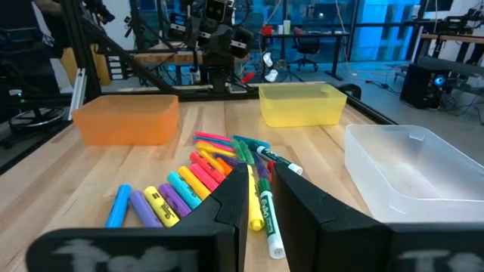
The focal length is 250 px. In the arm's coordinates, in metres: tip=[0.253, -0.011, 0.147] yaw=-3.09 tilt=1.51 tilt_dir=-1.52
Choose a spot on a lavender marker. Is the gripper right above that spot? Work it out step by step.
Lavender marker: pixel (170, 196)
Going straight down, the gripper lands: below the picture
Gap right in the picture ≈ -0.109 m
Gap up in the picture ≈ 0.173 m
Picture right, in the arm's axes = (cos(yaw), sin(yaw)) = (cos(-3.09), sin(-3.09)) = (-0.999, -0.052)
Picture up, in the arm's axes = (-sin(yaw), cos(yaw)) = (0.052, -0.999)
Move = gap right × picture right + gap up × picture up = -0.109 × (-0.999, -0.052) + 0.173 × (0.052, -0.999) = (0.118, -0.167) m
Goal = tip + move = (0.253, -0.011) + (0.118, -0.167) = (0.371, -0.178) m
Length of the move = √(0.118² + (-0.167)²) = 0.204 m
Lined up (within 0.02 m)? 0.204 ≥ 0.02, so no
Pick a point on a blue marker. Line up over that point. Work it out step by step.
Blue marker: pixel (119, 205)
Going straight down, the gripper lands: below the picture
Gap right in the picture ≈ -0.171 m
Gap up in the picture ≈ 0.157 m
Picture right, in the arm's axes = (cos(yaw), sin(yaw)) = (cos(-3.09), sin(-3.09)) = (-0.999, -0.052)
Picture up, in the arm's axes = (-sin(yaw), cos(yaw)) = (0.052, -0.999)
Move = gap right × picture right + gap up × picture up = -0.171 × (-0.999, -0.052) + 0.157 × (0.052, -0.999) = (0.179, -0.148) m
Goal = tip + move = (0.253, -0.011) + (0.179, -0.148) = (0.432, -0.159) m
Length of the move = √(0.179² + (-0.148)²) = 0.232 m
Lined up already (within 0.02 m)? 0.232 ≥ 0.02, so no
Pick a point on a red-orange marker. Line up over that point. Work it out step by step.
Red-orange marker: pixel (197, 159)
Going straight down, the gripper lands: below the picture
Gap right in the picture ≈ -0.086 m
Gap up in the picture ≈ 0.261 m
Picture right, in the arm's axes = (cos(yaw), sin(yaw)) = (cos(-3.09), sin(-3.09)) = (-0.999, -0.052)
Picture up, in the arm's axes = (-sin(yaw), cos(yaw)) = (0.052, -0.999)
Move = gap right × picture right + gap up × picture up = -0.086 × (-0.999, -0.052) + 0.261 × (0.052, -0.999) = (0.099, -0.256) m
Goal = tip + move = (0.253, -0.011) + (0.099, -0.256) = (0.352, -0.267) m
Length of the move = √(0.099² + (-0.256)²) = 0.274 m
Lined up already (within 0.02 m)? 0.274 ≥ 0.02, so no
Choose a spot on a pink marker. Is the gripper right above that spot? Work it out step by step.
Pink marker: pixel (202, 134)
Going straight down, the gripper lands: below the picture
Gap right in the picture ≈ -0.095 m
Gap up in the picture ≈ 0.371 m
Picture right, in the arm's axes = (cos(yaw), sin(yaw)) = (cos(-3.09), sin(-3.09)) = (-0.999, -0.052)
Picture up, in the arm's axes = (-sin(yaw), cos(yaw)) = (0.052, -0.999)
Move = gap right × picture right + gap up × picture up = -0.095 × (-0.999, -0.052) + 0.371 × (0.052, -0.999) = (0.114, -0.366) m
Goal = tip + move = (0.253, -0.011) + (0.114, -0.366) = (0.367, -0.377) m
Length of the move = √(0.114² + (-0.366)²) = 0.383 m
Lined up (within 0.02 m)? 0.383 ≥ 0.02, so no
